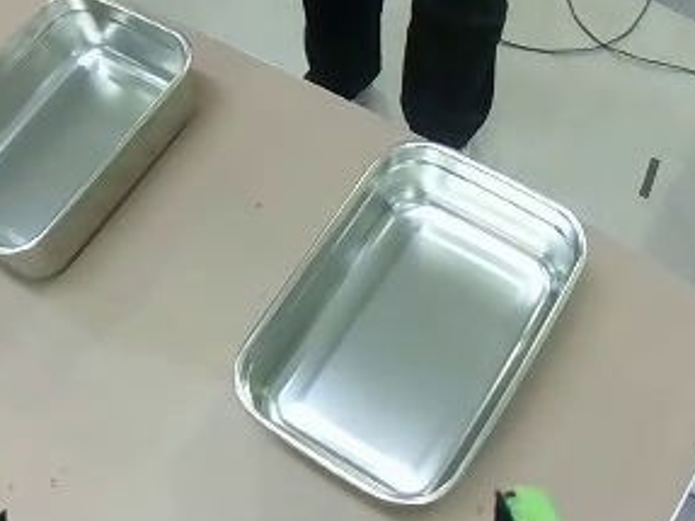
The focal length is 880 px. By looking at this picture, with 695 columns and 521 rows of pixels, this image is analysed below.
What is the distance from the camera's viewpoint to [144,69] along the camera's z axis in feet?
1.882

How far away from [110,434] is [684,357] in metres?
0.329

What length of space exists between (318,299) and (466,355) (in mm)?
88

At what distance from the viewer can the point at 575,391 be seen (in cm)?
47.0

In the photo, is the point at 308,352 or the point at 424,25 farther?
the point at 424,25

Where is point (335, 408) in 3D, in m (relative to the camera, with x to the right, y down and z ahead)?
(-0.006, 0.080, 0.470)

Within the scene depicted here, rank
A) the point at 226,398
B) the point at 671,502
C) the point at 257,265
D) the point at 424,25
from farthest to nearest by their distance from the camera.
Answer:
the point at 424,25, the point at 257,265, the point at 226,398, the point at 671,502

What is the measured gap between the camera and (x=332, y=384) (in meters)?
0.476

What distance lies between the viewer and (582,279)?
0.499 meters

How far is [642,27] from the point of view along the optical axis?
5.474ft

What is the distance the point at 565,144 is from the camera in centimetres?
155.2

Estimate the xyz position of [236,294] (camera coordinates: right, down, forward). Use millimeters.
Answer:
(-65, 20, 509)

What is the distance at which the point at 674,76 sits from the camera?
161.1cm

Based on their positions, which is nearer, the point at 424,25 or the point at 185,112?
the point at 185,112

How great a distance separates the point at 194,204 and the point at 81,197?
0.256ft

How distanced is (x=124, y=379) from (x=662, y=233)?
3.889ft

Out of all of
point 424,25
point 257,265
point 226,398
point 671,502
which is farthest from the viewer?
point 424,25

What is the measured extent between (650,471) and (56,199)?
1.298 ft

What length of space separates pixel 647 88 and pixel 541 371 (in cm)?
127.9

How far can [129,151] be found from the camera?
50.5cm

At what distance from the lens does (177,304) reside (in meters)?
0.506

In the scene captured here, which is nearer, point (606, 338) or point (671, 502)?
point (671, 502)

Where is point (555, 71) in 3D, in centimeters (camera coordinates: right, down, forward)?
(40.5, -35.8, 162.8)
